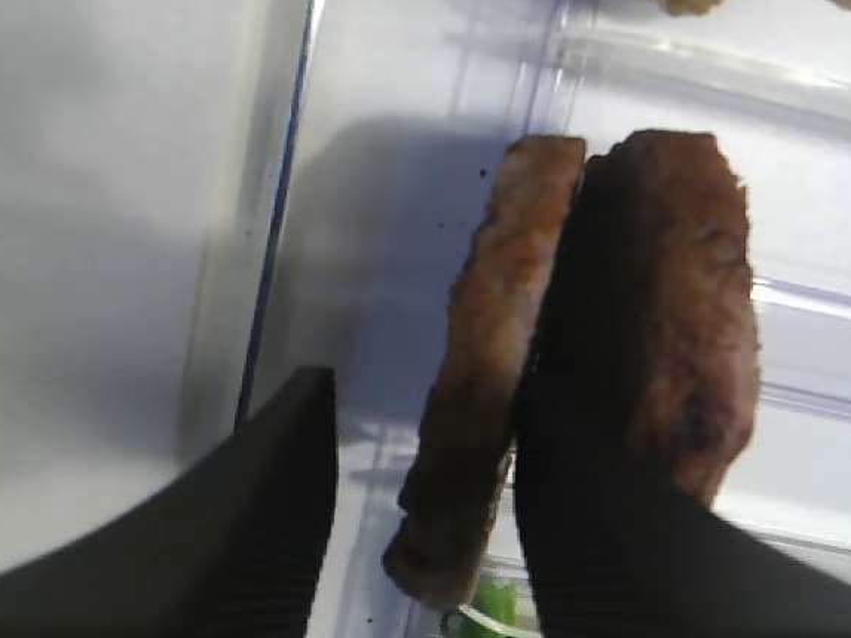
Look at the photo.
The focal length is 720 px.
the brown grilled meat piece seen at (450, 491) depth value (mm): 113
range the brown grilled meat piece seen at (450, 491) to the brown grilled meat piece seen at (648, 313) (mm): 41
